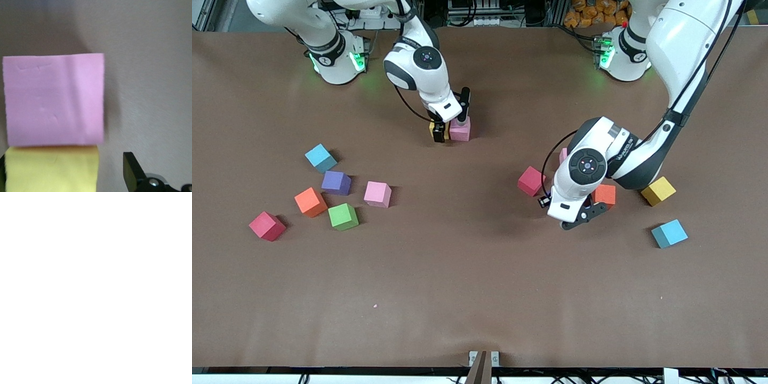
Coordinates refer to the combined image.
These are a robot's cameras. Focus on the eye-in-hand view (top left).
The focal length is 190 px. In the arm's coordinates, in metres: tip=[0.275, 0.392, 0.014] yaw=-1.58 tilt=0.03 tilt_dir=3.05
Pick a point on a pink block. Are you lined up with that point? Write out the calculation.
Pink block: pixel (54, 99)
Spot straight below the gripper: (69, 154)
Offset right in the picture ≈ -0.006 m
Offset up in the picture ≈ 0.059 m
Picture right, in the arm's axes = (cos(yaw), sin(yaw)) = (cos(-1.58), sin(-1.58)) = (-0.009, -1.000)
Picture up, in the arm's axes = (-sin(yaw), cos(yaw)) = (1.000, -0.009)
Move = offset right × picture right + offset up × picture up = -0.006 × (-0.009, -1.000) + 0.059 × (1.000, -0.009) = (0.059, 0.005) m
New position = tip + move = (0.275, 0.392) + (0.059, 0.005) = (0.334, 0.397) m
Length of the move = √(0.059² + 0.005²) = 0.059 m
Lined up (within 0.02 m)? 0.059 ≥ 0.02, so no
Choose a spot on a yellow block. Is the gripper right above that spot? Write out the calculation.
Yellow block: pixel (51, 173)
Spot straight below the gripper: (69, 154)
Offset right in the picture ≈ -0.009 m
Offset up in the picture ≈ 0.008 m (as if seen from straight overhead; perspective puts the point's pixel below the landing spot)
Picture right, in the arm's axes = (cos(yaw), sin(yaw)) = (cos(-1.58), sin(-1.58)) = (-0.009, -1.000)
Picture up, in the arm's axes = (-sin(yaw), cos(yaw)) = (1.000, -0.009)
Move = offset right × picture right + offset up × picture up = -0.009 × (-0.009, -1.000) + 0.008 × (1.000, -0.009) = (0.008, 0.009) m
New position = tip + move = (0.275, 0.392) + (0.008, 0.009) = (0.283, 0.401) m
Length of the move = √(0.008² + 0.009²) = 0.012 m
Lined up (within 0.02 m)? 0.012 < 0.02, so yes
